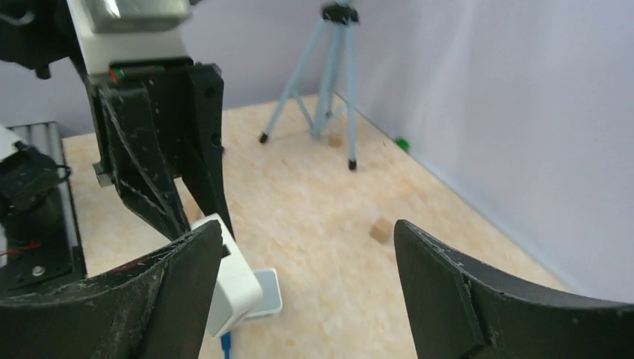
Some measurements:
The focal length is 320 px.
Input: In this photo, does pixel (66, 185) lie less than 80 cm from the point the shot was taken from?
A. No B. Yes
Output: B
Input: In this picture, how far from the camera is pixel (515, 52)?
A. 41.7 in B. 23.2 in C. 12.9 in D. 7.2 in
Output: B
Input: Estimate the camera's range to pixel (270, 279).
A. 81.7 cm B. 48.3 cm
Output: B
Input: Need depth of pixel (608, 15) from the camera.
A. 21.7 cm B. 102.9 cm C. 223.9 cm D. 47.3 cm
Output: D
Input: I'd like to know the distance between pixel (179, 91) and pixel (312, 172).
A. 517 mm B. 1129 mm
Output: A
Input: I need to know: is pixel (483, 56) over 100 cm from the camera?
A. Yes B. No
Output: B
